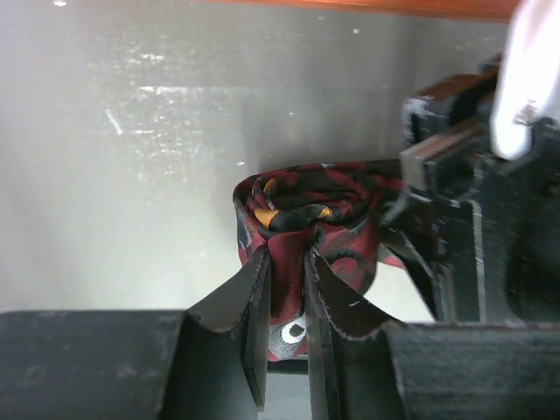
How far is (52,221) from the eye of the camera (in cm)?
22.9

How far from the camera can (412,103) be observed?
9.5cm

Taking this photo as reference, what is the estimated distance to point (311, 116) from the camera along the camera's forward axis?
0.187m

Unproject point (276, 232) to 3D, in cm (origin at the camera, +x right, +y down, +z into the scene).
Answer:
(-0.3, 0.9, 13.6)

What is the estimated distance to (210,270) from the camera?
0.240 metres

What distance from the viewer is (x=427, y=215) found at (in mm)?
142

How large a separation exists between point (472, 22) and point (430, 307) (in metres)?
0.136

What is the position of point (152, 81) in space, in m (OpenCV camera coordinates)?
(-0.071, -0.069, 0.183)

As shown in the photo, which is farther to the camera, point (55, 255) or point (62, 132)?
point (55, 255)

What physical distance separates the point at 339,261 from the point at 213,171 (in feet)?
0.312

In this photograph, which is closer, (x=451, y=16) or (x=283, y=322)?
(x=283, y=322)

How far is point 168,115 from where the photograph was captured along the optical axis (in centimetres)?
19.1

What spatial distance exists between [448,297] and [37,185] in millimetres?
241

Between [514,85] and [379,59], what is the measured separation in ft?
0.360

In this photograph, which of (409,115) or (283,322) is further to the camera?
(283,322)

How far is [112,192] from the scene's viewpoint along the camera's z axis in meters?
0.216

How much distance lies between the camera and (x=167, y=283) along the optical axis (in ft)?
0.812
